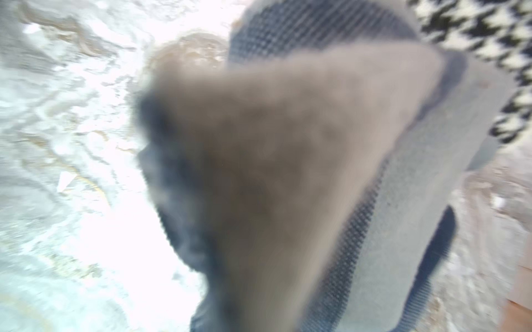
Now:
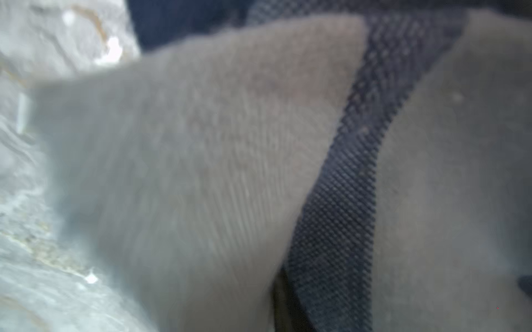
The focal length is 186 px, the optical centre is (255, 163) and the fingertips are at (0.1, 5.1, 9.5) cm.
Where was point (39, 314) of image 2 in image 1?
[48, 319]
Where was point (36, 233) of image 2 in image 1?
[57, 252]
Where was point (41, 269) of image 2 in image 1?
[57, 279]
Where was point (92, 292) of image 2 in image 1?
[90, 293]
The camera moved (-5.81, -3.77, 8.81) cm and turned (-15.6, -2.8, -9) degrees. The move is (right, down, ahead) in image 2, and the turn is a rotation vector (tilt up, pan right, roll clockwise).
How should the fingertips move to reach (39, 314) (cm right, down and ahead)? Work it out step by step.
Same point in image 1: (48, 319)
Lens distortion: small
Corrected for the turn = (48, 319) rotated by (15.6, 2.8, 9) degrees = (79, 217)
Disparity in y = 217 - 314 = -97 px
Pixels from centre = 217 - 163 = 54 px
Depth = (focal length × move down - pixels from centre × move ahead) / disparity = (186 × (-3.77) - 54 × 8.81) / (-97) = (-701.22 - 475.74) / (-97) = -1176.96 / (-97) = 12.1 cm
Right of the camera ≈ -14.1 cm
Down from the camera ≈ 9.2 cm
Offset = (right, down, depth) - fingertips = (-14.1, 9.2, 12.1) - (0.1, 5.1, 9.5) = (-14.2, 4.1, 2.6) cm
Between the fingers? no
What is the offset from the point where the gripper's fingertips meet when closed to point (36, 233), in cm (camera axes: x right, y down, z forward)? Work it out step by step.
Same point in image 1: (57, 252)
Lens distortion: small
Corrected for the turn = (57, 252) rotated by (15.6, 2.8, 9) degrees = (80, 166)
Disparity in y = 166 - 233 = -67 px
Pixels from centre = 166 - 163 = 3 px
Depth = (focal length × move down - pixels from centre × move ahead) / disparity = (186 × (-3.77) - 3 × 8.81) / (-67) = (-701.22 - 26.43) / (-67) = -727.65 / (-67) = 10.9 cm
Right of the camera ≈ -12.9 cm
Down from the camera ≈ 3.8 cm
Offset = (right, down, depth) - fingertips = (-12.9, 3.8, 10.9) - (0.1, 5.1, 9.5) = (-13.0, -1.3, 1.4) cm
Between the fingers? no
